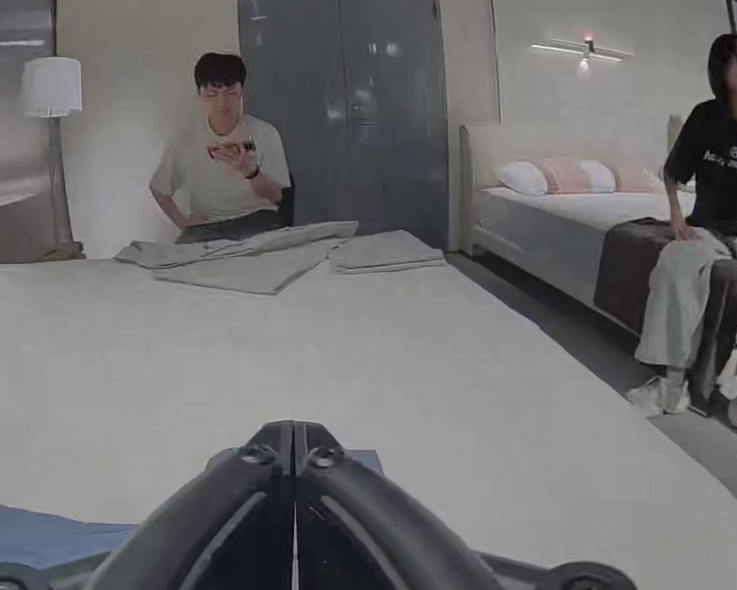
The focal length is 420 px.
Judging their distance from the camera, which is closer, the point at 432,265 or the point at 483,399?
the point at 483,399

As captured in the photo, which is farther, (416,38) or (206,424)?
(416,38)

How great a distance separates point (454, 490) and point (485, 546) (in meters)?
0.075

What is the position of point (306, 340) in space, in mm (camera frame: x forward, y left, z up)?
(695, 103, -77)

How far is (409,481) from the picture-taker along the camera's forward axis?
1.327 feet

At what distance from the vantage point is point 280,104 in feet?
8.425

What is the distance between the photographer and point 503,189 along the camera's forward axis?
267.1 centimetres

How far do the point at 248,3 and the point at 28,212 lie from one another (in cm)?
201.1

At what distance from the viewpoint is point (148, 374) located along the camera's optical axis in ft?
1.861

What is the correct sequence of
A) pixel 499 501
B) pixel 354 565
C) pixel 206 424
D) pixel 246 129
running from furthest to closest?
1. pixel 246 129
2. pixel 206 424
3. pixel 499 501
4. pixel 354 565

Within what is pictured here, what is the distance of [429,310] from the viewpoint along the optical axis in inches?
31.81

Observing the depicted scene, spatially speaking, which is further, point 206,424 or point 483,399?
point 483,399

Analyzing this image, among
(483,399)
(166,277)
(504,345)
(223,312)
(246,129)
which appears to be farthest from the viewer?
(246,129)

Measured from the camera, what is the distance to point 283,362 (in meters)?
0.626

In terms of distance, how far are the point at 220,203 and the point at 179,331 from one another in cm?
97.6

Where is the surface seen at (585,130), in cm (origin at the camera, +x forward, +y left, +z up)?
(295.5, -179.8, 125.4)

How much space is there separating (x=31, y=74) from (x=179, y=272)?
167.8 cm

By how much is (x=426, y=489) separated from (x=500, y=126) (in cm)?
288.3

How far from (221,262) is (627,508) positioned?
103.5 cm

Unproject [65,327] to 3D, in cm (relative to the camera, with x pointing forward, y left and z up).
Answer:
(69.4, 60.5, -8.3)

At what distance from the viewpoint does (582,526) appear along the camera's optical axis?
1.080 feet

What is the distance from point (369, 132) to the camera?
2.764m

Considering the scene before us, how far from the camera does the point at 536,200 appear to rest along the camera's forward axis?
226.5 centimetres
